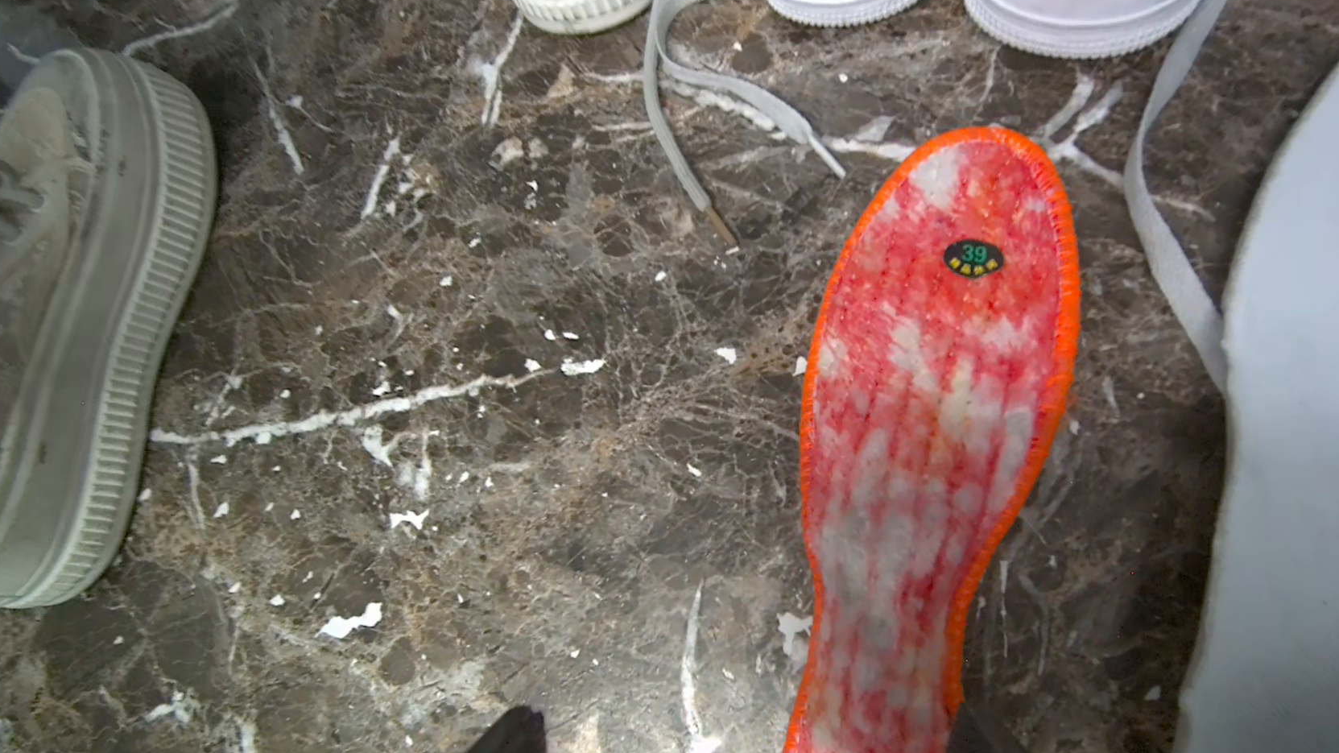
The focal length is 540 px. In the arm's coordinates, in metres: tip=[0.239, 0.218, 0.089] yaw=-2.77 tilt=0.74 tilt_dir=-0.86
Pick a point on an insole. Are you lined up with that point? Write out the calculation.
Insole: at (945, 334)
Where the gripper would land, going straight down: (808, 661)
Offset right in the image ≈ 0.043 m
Offset up in the image ≈ 0.088 m
Image right, in the arm's axes = (cos(yaw), sin(yaw)) = (cos(-2.77), sin(-2.77)) = (-0.932, -0.363)
Image up, in the arm's axes = (-sin(yaw), cos(yaw)) = (0.363, -0.932)
Move = offset right × image right + offset up × image up = 0.043 × (-0.932, -0.363) + 0.088 × (0.363, -0.932) = (-0.008, -0.098) m
New position = tip + move = (0.239, 0.218) + (-0.008, -0.098) = (0.231, 0.120) m
Distance to move = √((-0.008)² + (-0.098)²) = 0.098 m
Lined up (within 0.02 m)? 0.098 ≥ 0.02, so no
